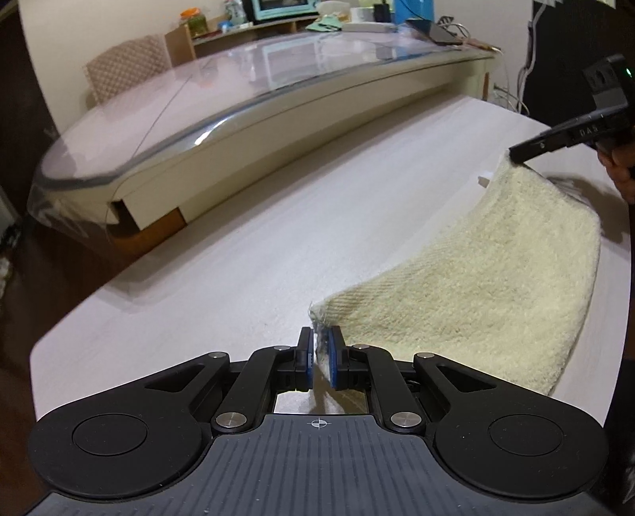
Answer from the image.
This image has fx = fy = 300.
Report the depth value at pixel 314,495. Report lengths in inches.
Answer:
1.6 inches.
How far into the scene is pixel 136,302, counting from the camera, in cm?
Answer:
22.5 centimeters.
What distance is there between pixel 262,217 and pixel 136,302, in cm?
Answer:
14.2 centimeters.
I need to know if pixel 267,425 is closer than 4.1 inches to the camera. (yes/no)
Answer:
Yes.
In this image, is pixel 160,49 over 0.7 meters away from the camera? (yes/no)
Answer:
Yes.
